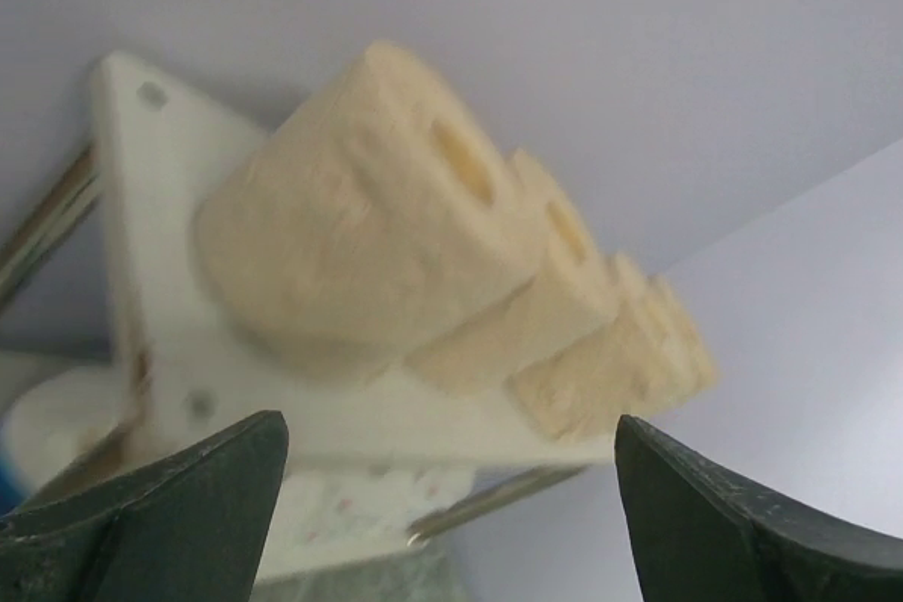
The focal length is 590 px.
Prompt: Is the tan quilted paper towel roll seen at (628,369) left or right of the robot hand?
Response: right

Prompt: How much does the wrist need to advance for the fingertips to be even with the tan quilted paper towel roll seen at (628,369), in centimeters?
Response: 17.3 centimeters

